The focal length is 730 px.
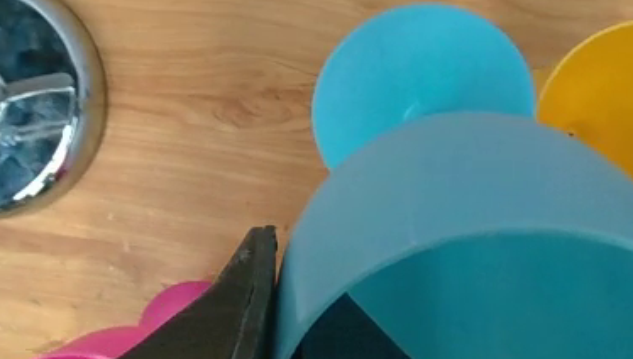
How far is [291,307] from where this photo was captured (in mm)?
99

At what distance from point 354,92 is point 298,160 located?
18.9cm

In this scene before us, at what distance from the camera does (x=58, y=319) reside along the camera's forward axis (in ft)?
1.45

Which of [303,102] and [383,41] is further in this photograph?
[303,102]

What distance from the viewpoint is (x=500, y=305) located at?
149 mm

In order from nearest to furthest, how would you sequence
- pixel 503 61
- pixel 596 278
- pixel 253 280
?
pixel 253 280, pixel 596 278, pixel 503 61

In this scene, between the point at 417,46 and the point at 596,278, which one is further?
the point at 417,46

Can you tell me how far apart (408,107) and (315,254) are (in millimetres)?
134

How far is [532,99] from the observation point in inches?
9.25

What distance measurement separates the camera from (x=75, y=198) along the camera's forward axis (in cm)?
43.9

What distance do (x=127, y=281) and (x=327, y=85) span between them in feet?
0.82

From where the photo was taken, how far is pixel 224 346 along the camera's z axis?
0.09 metres

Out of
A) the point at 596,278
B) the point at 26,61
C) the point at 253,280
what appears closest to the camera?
the point at 253,280

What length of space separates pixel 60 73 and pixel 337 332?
1.203 feet

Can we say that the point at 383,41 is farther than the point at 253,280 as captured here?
Yes

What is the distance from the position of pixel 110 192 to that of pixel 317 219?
0.33m

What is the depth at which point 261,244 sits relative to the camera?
0.13 meters

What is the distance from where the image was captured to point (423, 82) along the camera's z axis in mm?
234

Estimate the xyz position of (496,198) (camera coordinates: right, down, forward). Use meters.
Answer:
(0.025, 0.003, 0.100)

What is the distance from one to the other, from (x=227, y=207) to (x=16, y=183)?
122 mm

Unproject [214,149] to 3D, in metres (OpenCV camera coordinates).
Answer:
(-0.060, -0.018, 0.428)

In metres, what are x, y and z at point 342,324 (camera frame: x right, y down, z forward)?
(0.003, 0.018, 0.094)

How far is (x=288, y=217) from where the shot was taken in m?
0.42
